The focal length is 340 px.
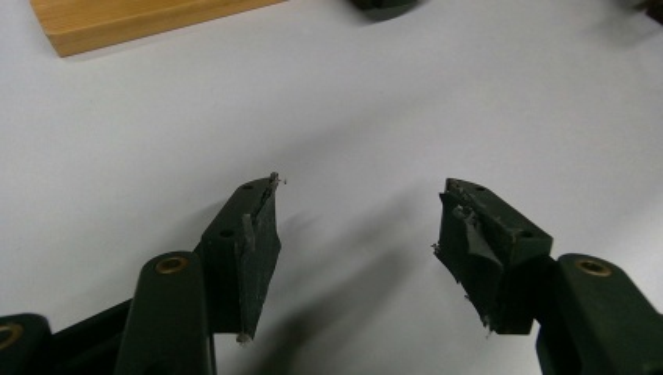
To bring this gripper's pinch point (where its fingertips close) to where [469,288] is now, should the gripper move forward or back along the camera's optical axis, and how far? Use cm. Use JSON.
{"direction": "back", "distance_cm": 3.2}

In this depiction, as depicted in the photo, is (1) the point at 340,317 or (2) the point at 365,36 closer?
(1) the point at 340,317

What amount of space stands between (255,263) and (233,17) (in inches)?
4.99

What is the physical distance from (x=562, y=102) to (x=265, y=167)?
0.511ft

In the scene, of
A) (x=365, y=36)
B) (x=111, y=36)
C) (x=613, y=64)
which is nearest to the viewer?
(x=111, y=36)

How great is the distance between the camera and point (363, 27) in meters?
0.169

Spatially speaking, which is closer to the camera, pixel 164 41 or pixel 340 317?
pixel 340 317

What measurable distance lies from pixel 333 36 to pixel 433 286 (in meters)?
0.121

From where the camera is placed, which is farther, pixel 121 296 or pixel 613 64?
pixel 613 64

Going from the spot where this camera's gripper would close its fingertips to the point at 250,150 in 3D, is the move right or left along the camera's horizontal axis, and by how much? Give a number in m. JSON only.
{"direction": "left", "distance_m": 0.040}

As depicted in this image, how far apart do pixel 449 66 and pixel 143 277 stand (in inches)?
6.36

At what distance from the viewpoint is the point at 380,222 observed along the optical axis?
12.5 cm

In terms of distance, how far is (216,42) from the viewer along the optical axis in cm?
14.7

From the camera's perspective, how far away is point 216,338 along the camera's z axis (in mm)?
99

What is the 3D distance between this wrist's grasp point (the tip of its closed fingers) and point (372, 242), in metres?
0.015

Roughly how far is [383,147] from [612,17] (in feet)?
0.660

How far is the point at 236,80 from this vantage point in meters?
0.141

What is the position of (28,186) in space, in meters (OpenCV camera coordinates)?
(-0.097, 0.000, 0.108)

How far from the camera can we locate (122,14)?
0.132m

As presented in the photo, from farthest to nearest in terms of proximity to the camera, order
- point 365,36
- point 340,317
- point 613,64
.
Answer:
1. point 613,64
2. point 365,36
3. point 340,317

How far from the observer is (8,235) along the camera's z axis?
101mm

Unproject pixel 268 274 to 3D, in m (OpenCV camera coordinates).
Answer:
(-0.017, 0.023, 0.091)

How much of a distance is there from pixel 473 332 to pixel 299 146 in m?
0.091

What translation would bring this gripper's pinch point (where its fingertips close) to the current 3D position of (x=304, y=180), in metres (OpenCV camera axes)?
(-0.020, -0.010, 0.013)

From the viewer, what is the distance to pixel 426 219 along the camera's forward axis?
0.130 m

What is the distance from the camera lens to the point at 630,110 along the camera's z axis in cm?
18.1

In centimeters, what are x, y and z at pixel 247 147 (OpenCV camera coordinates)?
(-3.2, -1.5, 12.8)
